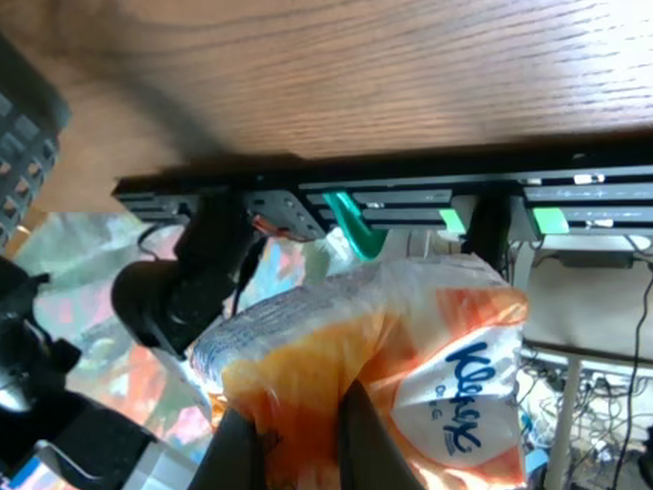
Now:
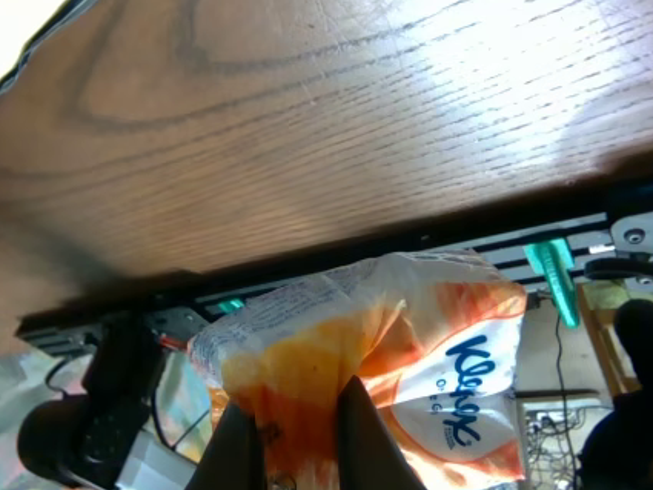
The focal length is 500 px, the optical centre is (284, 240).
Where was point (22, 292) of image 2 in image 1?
[124, 152]
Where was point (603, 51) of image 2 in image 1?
out of view
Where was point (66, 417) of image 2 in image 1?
[157, 277]
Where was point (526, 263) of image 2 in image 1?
out of view
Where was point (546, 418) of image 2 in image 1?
[601, 379]
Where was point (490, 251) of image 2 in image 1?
out of view
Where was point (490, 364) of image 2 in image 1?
moved
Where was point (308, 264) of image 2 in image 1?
[430, 167]
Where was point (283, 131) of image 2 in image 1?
[450, 3]
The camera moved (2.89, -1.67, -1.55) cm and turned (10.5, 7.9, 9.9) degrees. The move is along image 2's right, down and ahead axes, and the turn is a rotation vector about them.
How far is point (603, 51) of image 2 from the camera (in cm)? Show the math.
Same point in image 1: out of view, so can't triangulate
Depth by eye ≈ 20.9 cm
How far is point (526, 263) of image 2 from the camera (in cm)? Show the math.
Same point in image 1: out of view, so can't triangulate
Depth by eye ≈ 29.5 cm
